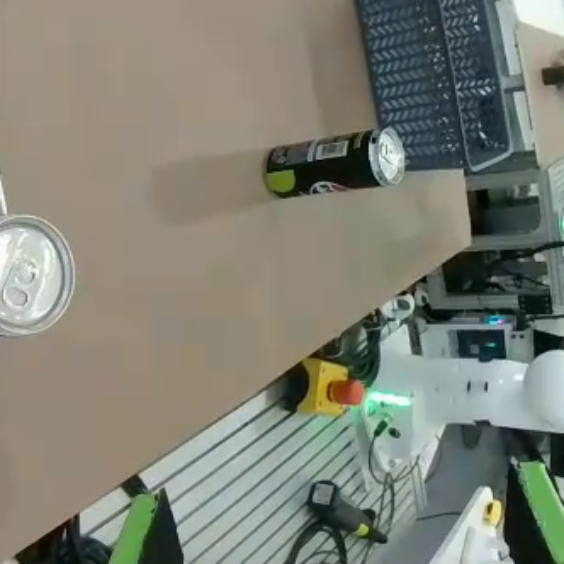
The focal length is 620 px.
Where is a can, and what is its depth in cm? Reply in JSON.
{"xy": [360, 160], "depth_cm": 57.3}
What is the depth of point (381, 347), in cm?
108.0
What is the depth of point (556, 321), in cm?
273.4
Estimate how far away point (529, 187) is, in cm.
262.2
